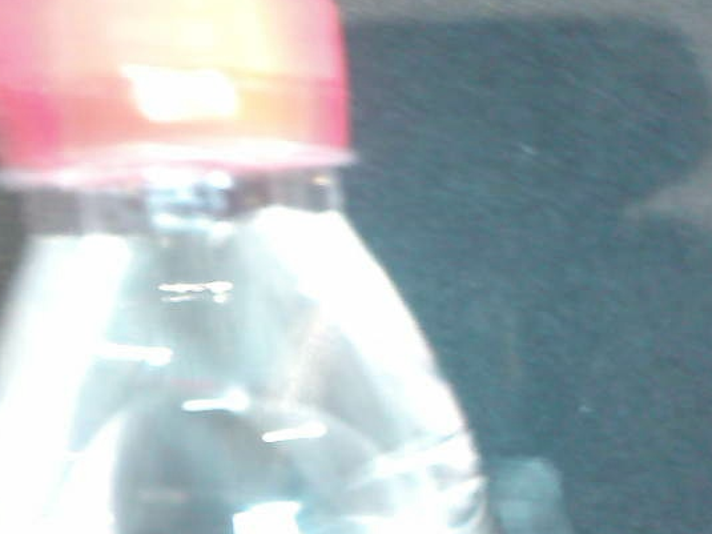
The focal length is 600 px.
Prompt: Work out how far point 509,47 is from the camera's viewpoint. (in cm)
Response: ~10.1 cm

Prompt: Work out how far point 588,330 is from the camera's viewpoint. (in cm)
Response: ~10.6 cm

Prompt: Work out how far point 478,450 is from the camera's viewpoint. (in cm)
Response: ~11.1 cm

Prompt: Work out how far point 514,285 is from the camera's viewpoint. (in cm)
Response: ~10.6 cm

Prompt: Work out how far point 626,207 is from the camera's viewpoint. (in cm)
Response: ~10.3 cm

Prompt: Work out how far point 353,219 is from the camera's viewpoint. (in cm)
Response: ~10.7 cm

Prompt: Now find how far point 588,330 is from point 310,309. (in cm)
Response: ~4.9 cm

